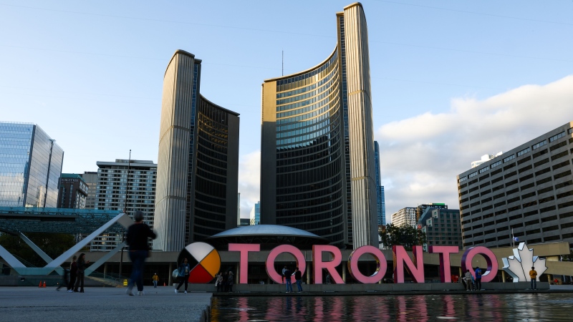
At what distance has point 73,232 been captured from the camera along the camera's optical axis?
6475cm

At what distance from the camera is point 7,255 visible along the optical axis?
142 feet

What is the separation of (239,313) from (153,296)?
2.32 metres

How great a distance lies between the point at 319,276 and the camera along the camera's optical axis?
120 feet

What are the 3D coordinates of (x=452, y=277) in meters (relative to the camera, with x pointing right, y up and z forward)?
(24.10, -17.02, 66.69)

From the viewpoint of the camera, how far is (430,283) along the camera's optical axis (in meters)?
35.9

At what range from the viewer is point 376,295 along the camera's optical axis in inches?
1145

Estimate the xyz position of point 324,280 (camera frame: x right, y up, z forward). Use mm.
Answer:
(6531, -20714, 79688)

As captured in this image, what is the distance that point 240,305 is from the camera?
1706cm

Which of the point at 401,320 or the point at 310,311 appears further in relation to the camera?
the point at 310,311

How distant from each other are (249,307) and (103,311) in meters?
10.8

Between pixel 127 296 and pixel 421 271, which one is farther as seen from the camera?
pixel 421 271

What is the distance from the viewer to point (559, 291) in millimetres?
31469

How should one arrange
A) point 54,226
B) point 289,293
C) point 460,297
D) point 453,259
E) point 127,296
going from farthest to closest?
point 453,259 > point 54,226 > point 289,293 > point 460,297 > point 127,296

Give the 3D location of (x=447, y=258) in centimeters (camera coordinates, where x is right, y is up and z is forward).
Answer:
(1346, -818, 3841)

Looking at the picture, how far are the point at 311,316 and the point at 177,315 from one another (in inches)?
274

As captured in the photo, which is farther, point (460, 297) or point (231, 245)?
point (231, 245)

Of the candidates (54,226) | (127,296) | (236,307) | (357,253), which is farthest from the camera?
(54,226)

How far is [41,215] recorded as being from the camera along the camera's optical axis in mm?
51469

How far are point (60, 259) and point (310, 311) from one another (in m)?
37.5

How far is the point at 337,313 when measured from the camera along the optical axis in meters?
12.4

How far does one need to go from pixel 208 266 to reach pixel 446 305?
2050cm

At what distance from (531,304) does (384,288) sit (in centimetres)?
2123
